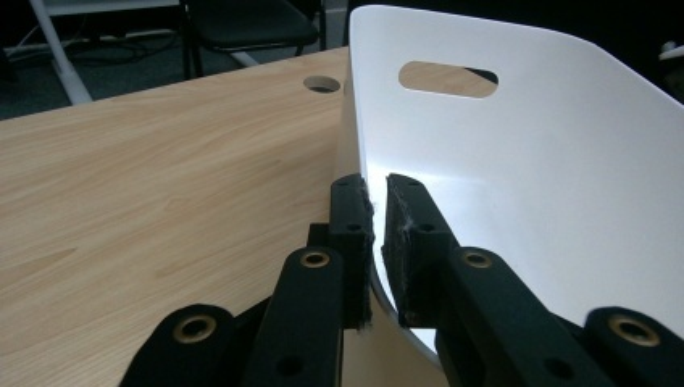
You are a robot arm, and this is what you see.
which one closer to camera, the thin white wall located at [523, 176] or pixel [455, 71]?
A) the thin white wall located at [523, 176]
B) pixel [455, 71]
A

What's the depth of pixel [120, 236] in this frame?
A) 25.8 cm
B) 51.3 cm
A

What depth does the camera see pixel [668, 145] at?
A) 19.6 cm
B) 11.9 cm
C) 7.2 cm
D) 4.4 cm
A

